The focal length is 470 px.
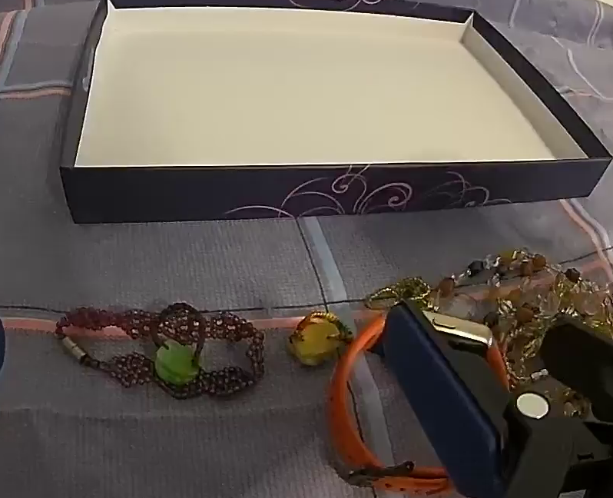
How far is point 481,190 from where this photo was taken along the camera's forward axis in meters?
0.22

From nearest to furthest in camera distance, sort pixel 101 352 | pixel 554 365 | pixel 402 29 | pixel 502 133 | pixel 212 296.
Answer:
pixel 554 365 → pixel 101 352 → pixel 212 296 → pixel 502 133 → pixel 402 29

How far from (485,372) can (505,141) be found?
230 mm

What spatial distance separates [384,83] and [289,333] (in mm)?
190

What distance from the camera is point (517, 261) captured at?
0.698ft

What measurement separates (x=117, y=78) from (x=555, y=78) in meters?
0.35

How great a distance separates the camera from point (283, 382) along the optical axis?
15.9 centimetres

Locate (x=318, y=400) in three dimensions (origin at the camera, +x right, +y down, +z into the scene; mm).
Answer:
(6, 52, 158)

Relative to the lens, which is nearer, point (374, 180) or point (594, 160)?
point (374, 180)

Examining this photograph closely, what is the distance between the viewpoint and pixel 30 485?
11.4 centimetres

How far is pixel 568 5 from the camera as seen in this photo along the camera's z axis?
46.9 centimetres

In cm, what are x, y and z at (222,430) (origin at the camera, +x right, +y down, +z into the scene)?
(-2.4, 5.9, 14.3)

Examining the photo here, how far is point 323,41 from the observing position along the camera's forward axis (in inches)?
12.32

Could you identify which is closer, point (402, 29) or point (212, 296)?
point (212, 296)

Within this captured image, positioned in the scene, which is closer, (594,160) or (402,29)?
(594,160)

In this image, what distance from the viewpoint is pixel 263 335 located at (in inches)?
6.62

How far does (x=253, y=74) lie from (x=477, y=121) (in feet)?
0.48

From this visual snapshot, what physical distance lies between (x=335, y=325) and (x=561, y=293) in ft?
0.36

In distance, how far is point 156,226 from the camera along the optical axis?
18.9 centimetres

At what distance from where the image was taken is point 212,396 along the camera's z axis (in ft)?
0.49

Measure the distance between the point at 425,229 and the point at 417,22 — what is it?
20.7 cm

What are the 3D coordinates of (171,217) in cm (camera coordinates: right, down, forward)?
(-5.5, -1.3, 18.9)

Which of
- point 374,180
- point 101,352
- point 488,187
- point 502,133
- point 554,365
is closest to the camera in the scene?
point 554,365
